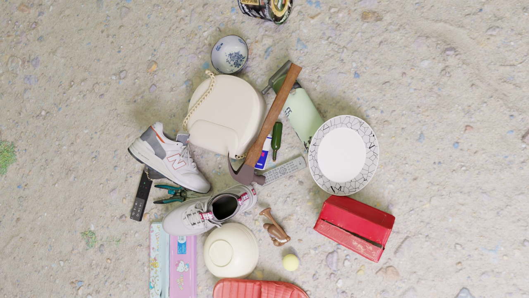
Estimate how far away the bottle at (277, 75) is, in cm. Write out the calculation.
Edge pixels: (261, 92), (292, 62)
Real size parallel to the image plane ≈ 11.6 cm
Size in the image = √((292 − 261)² + (92 − 62)²) = 43 px
Focal length ≈ 380 px
Depth = focal length × real size ÷ size in the image = 380 × 11.6 ÷ 43 = 102.5 cm
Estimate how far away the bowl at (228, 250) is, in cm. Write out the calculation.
Edge pixels: (231, 222), (231, 277)
Real size parallel to the image plane ≈ 14.1 cm
Size in the image = 277 − 222 = 55 px
Depth = focal length × real size ÷ size in the image = 380 × 14.1 ÷ 55 = 97.4 cm
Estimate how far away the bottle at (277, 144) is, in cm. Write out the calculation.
Edge pixels: (278, 121), (274, 162)
Real size parallel to the image plane ≈ 10.8 cm
Size in the image = √((278 − 274)² + (162 − 121)²) = 41 px
Depth = focal length × real size ÷ size in the image = 380 × 10.8 ÷ 41 = 100.1 cm
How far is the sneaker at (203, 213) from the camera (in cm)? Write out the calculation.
Edge pixels: (162, 226), (257, 197)
Real size parallel to the image plane ≈ 24.9 cm
Size in the image = √((257 − 162)² + (226 − 197)²) = 99 px
Depth = focal length × real size ÷ size in the image = 380 × 24.9 ÷ 99 = 95.6 cm
